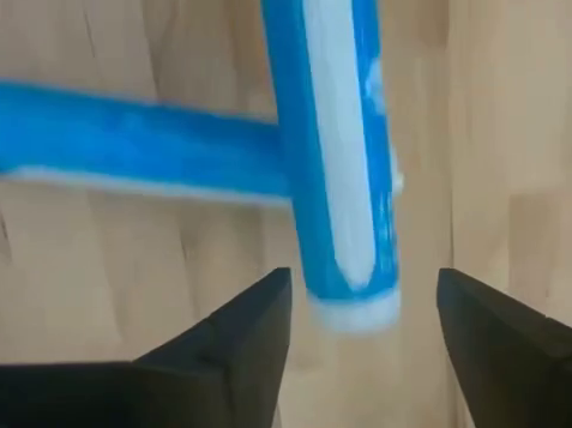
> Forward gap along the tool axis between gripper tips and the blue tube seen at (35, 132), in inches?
3.2 inches
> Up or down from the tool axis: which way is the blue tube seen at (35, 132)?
up
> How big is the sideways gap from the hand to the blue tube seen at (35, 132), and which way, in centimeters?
14.5 centimeters left
